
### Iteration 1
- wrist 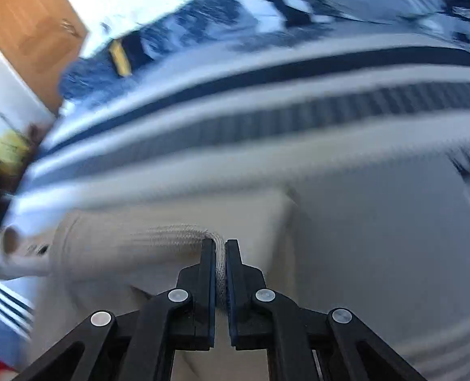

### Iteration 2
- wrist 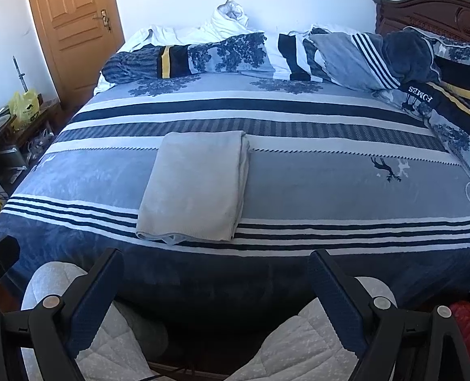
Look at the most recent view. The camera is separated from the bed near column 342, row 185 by 59.0 cm.
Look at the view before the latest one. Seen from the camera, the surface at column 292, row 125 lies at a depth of 37.9 cm.
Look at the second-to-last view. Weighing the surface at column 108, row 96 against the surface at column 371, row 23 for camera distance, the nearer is the surface at column 371, row 23.
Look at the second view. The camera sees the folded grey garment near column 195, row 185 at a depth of 55.8 cm.
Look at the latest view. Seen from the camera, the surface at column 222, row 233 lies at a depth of 48.5 cm.
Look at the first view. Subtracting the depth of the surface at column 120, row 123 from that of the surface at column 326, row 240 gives -34.6 cm.
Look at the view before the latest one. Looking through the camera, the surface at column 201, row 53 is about 70.9 cm away.
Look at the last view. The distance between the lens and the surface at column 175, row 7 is 168.6 cm.
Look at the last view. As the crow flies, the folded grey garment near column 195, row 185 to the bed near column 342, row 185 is 36.1 cm.
